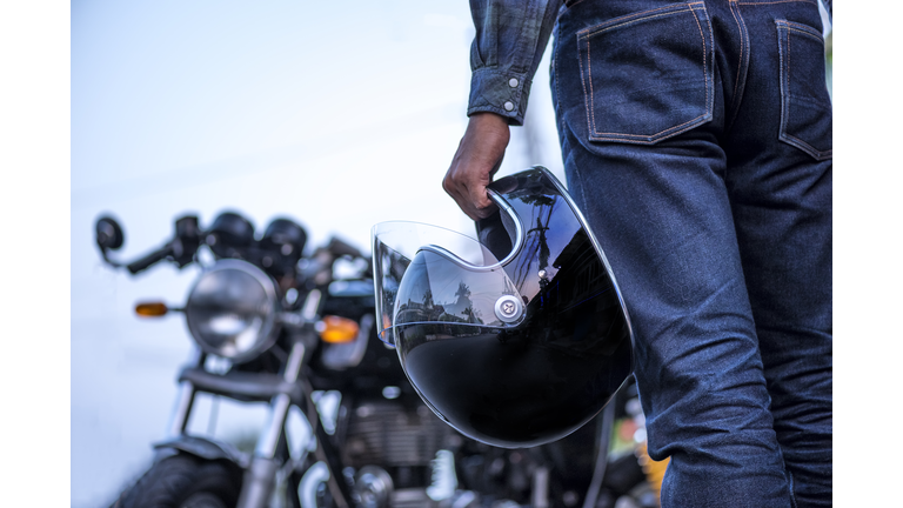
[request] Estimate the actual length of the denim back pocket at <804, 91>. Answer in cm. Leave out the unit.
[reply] 16.6
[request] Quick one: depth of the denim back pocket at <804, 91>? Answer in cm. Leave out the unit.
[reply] 113.6
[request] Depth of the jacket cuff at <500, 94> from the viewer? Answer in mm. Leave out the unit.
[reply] 1130
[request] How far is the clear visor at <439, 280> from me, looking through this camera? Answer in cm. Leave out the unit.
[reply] 105.4
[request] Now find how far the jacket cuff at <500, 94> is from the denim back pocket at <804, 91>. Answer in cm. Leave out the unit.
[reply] 37.4
